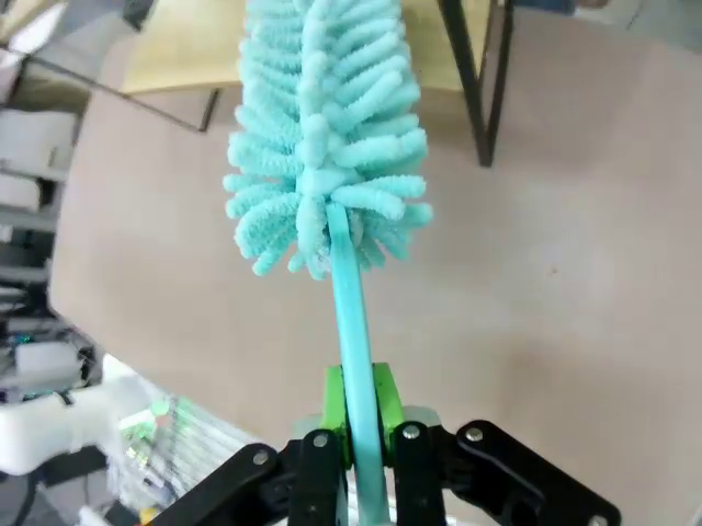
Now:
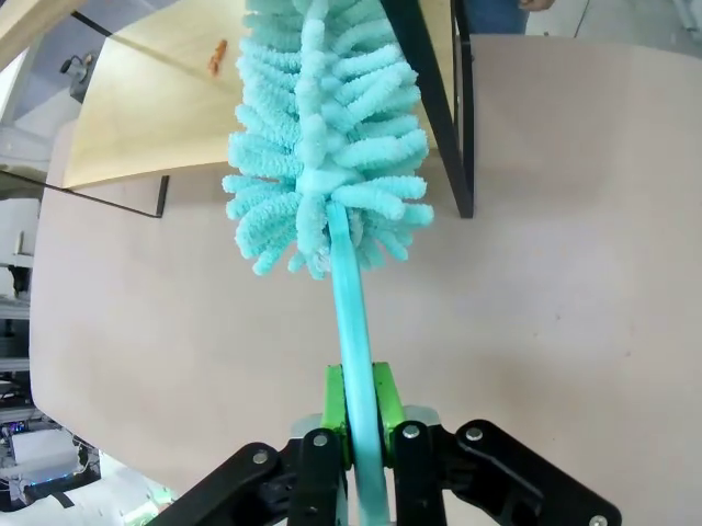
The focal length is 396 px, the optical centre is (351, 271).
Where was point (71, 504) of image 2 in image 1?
[71, 403]
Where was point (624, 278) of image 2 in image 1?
[621, 248]
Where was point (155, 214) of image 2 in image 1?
[199, 127]
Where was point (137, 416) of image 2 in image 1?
[152, 317]
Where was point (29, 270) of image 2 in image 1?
[59, 183]
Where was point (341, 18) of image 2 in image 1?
moved
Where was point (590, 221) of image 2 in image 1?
[597, 190]
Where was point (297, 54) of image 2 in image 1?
moved
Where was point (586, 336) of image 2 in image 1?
[578, 293]
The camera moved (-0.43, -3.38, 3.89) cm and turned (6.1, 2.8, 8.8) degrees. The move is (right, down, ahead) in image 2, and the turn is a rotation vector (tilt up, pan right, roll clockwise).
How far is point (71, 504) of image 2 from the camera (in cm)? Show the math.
Match in image 1: (71, 403)
Lens distortion: too large to triangulate
Estimated depth: about 49.2 cm
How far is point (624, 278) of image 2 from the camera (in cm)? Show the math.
Match in image 1: (621, 248)
Lens distortion: too large to triangulate
Estimated depth: about 30.5 cm
